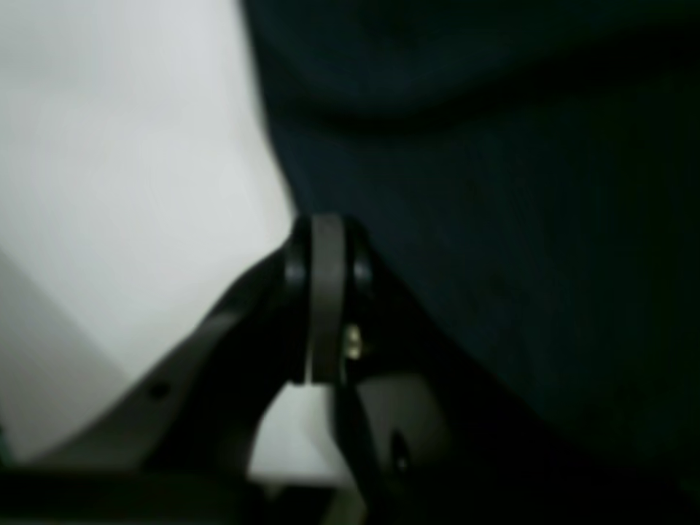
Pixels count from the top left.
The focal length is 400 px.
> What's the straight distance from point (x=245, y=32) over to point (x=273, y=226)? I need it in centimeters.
They're about 6.7cm apart.
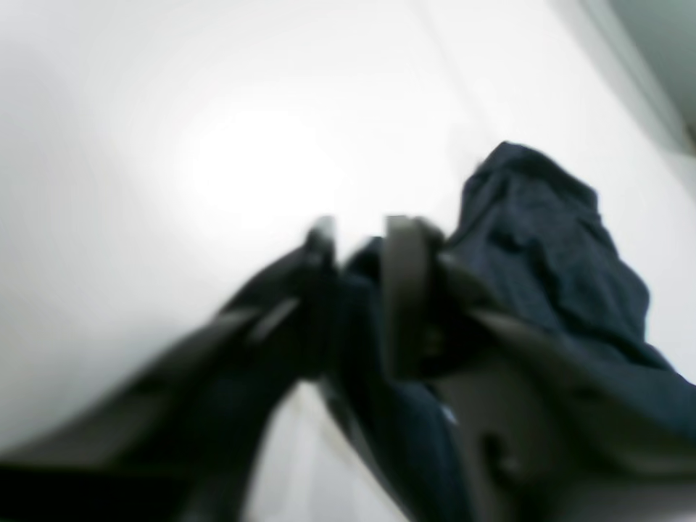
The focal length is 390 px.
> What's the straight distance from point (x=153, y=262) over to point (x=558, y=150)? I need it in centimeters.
They're about 33.9cm apart.
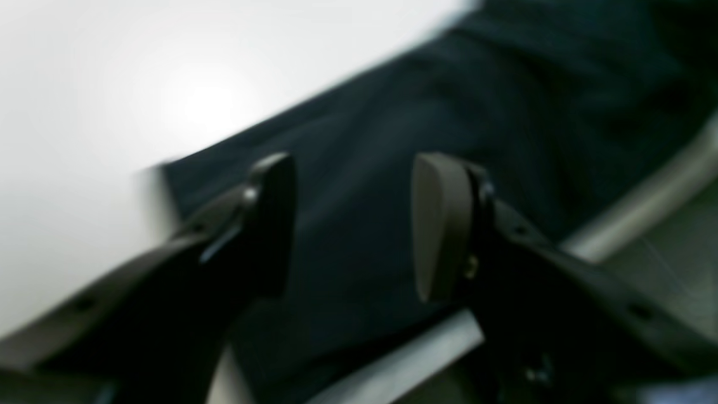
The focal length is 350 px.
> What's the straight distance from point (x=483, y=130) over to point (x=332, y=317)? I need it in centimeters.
They're about 13.4cm apart.
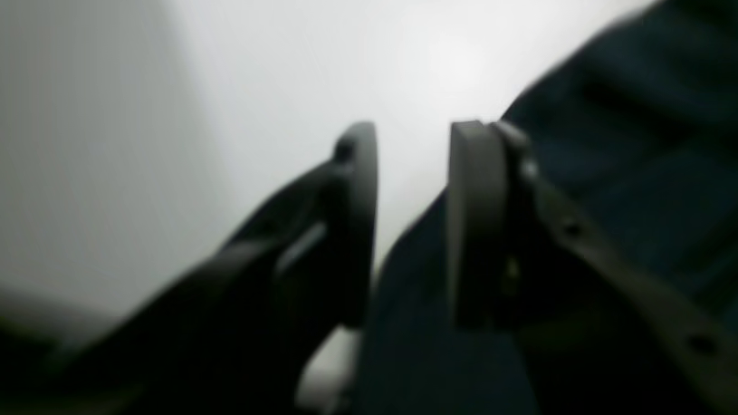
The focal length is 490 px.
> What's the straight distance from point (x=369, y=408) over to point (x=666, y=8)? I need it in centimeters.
They're about 24.5cm apart.
